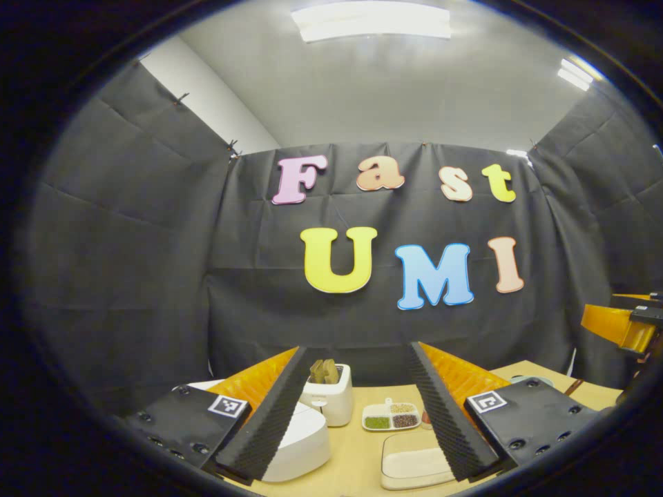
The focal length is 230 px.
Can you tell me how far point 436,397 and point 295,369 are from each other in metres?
0.085

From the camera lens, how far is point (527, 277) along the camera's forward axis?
788mm

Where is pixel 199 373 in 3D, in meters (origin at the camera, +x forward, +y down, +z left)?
(0.832, 0.734, 0.725)

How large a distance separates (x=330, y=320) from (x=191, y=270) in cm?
78.1

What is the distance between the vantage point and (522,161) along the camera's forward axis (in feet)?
3.257

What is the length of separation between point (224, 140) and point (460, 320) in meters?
1.936

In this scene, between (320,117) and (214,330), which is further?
(320,117)

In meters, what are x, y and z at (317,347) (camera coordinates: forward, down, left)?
(0.908, 0.507, 0.075)

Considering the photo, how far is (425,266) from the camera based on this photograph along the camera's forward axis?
91.8cm

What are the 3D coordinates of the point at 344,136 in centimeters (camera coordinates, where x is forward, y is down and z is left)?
(283.4, -185.7, -15.1)

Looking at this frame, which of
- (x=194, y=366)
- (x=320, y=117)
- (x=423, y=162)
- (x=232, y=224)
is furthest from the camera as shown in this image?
(x=320, y=117)

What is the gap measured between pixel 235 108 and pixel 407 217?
2.664 metres

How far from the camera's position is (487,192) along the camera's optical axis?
96.6 centimetres

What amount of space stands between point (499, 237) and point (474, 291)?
360mm

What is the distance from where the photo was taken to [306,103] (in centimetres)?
225.1

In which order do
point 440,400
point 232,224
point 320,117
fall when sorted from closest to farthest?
point 440,400, point 232,224, point 320,117

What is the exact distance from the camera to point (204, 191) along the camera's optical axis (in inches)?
45.17

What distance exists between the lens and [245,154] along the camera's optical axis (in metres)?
1.422

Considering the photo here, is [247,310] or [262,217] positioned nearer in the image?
[247,310]

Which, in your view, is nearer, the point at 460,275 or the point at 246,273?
the point at 460,275

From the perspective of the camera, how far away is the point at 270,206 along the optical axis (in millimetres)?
1204

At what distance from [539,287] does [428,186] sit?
34.39 inches

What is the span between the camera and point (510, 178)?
95.3cm
